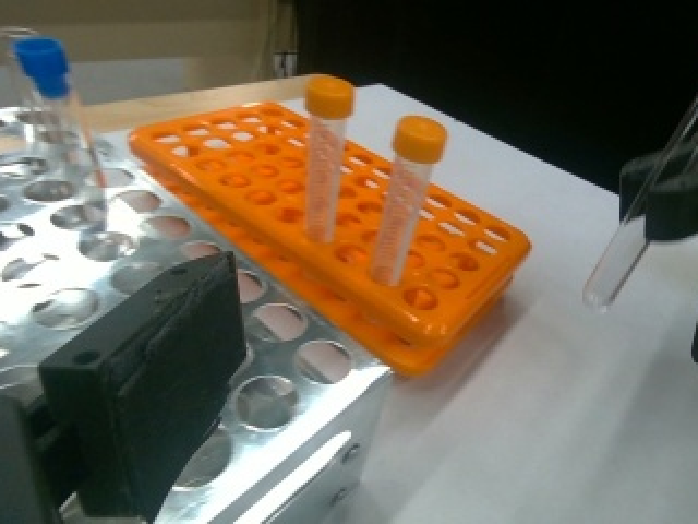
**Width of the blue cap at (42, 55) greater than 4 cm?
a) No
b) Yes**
a

